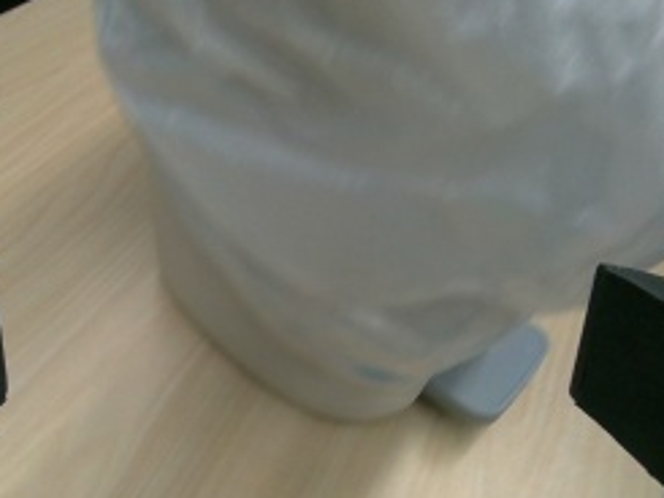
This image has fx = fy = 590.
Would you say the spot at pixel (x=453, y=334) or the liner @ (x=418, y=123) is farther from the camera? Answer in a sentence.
From the camera's viewpoint, the farther of the spot at pixel (x=453, y=334) and the liner @ (x=418, y=123) is the spot at pixel (x=453, y=334).
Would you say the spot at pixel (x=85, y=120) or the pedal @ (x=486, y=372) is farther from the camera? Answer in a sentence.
From the camera's viewpoint, the farther of the spot at pixel (x=85, y=120) and the pedal @ (x=486, y=372) is the spot at pixel (x=85, y=120).
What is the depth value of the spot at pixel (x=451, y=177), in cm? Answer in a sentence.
The camera sees the spot at pixel (x=451, y=177) at a depth of 15.6cm.
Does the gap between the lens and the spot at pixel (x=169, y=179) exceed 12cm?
Yes
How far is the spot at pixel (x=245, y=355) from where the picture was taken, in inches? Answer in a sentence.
The distance from the camera to the spot at pixel (x=245, y=355) is 11.5in.
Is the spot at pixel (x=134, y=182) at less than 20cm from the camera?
No
